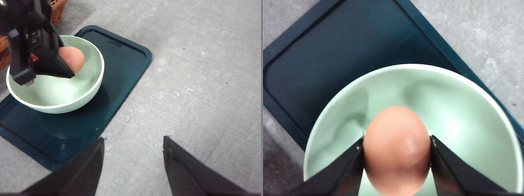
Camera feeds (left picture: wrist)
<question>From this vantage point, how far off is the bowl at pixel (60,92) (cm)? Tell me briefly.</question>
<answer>Looking through the camera, the bowl at pixel (60,92) is about 31.3 centimeters away.</answer>
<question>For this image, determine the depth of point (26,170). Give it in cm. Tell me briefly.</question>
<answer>The distance from the camera to point (26,170) is 25.6 centimeters.</answer>
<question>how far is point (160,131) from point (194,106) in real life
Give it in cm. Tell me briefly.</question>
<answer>Point (194,106) and point (160,131) sit about 7.7 centimeters from each other.</answer>
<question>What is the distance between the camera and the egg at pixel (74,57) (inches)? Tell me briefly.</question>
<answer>The camera sees the egg at pixel (74,57) at a depth of 10.1 inches.</answer>
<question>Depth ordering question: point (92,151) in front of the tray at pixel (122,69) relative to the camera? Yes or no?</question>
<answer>yes</answer>
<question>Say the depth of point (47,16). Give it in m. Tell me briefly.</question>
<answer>In camera coordinates, point (47,16) has a depth of 0.237 meters.</answer>
